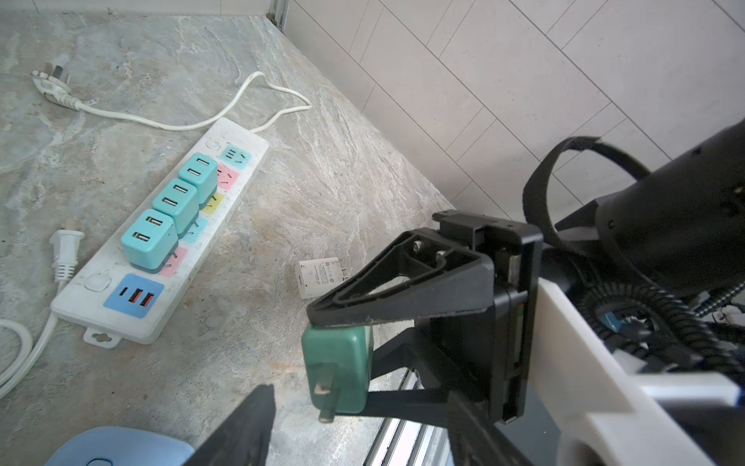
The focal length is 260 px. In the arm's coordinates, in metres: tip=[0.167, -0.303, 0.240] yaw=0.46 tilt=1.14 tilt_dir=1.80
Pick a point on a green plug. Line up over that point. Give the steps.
Green plug: at (338, 362)
Where the gripper would land: (328, 402)
Error right in the image ≈ 0.001 m
Error up in the image ≈ 0.015 m
Image right, in the arm's axes = (cos(yaw), sin(yaw)) = (cos(0.46), sin(0.46)) = (0.896, 0.444)
Image up, in the arm's axes = (-sin(yaw), cos(yaw)) = (-0.444, 0.896)
Move = error right × image right + error up × image up = 0.001 × (0.896, 0.444) + 0.015 × (-0.444, 0.896) = (-0.006, 0.014) m
New position = tip + move = (0.167, -0.303) + (-0.006, 0.014) = (0.161, -0.289) m
Length of the move = √((-0.006)² + 0.014²) = 0.015 m
Lined up before moving (within 0.02 m)? 0.015 < 0.02, so yes
